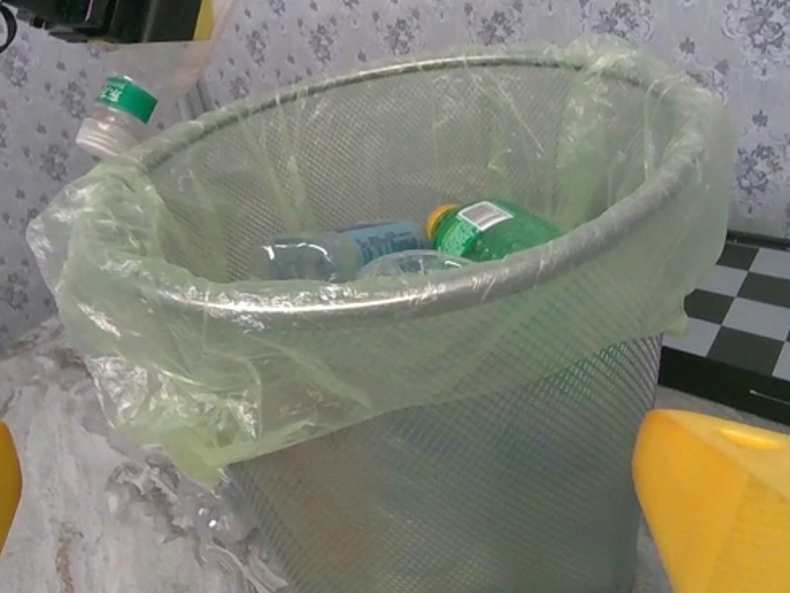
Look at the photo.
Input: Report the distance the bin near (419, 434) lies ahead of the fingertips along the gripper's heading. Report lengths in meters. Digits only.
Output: 0.089
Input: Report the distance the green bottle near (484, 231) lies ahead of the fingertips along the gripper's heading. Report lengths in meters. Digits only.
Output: 0.195
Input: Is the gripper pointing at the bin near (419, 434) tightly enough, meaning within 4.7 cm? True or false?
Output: false
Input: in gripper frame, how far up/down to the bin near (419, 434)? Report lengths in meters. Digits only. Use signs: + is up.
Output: -0.087
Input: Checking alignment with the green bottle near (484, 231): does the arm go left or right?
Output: right
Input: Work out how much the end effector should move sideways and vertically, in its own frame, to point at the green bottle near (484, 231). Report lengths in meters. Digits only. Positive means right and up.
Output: [0.077, -0.065]
